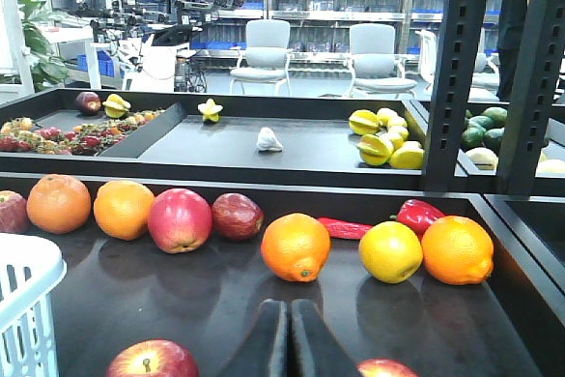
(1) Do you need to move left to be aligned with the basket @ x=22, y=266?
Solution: Yes
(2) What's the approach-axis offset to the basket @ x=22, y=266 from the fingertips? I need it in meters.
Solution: 0.282 meters
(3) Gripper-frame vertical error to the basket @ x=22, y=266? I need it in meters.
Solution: Down: 0.123 meters
